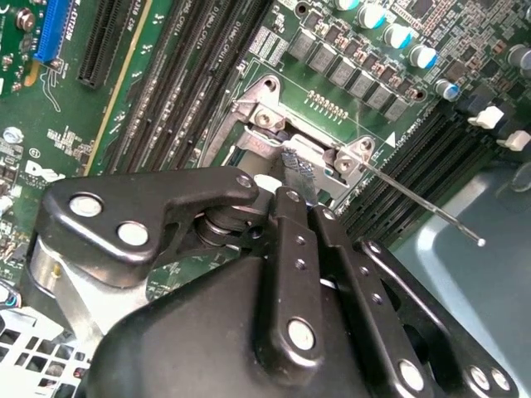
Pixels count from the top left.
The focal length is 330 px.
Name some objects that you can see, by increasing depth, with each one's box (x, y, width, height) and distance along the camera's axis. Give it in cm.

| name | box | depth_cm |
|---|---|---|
| black expansion slot | [78, 0, 57, 89] | 12.2 |
| silver cylindrical capacitor | [358, 3, 28, 26] | 12.6 |
| black memory slot | [107, 1, 88, 172] | 12.8 |
| silver cylindrical capacitor | [409, 45, 28, 24] | 13.3 |
| silver cylindrical capacitor | [435, 79, 25, 23] | 14.1 |
| black memory slot | [169, 0, 103, 168] | 14.2 |
| black memory slot | [128, 0, 109, 172] | 14.2 |
| green motherboard | [0, 0, 531, 280] | 14.5 |
| black expansion slot | [341, 103, 153, 142] | 16.2 |

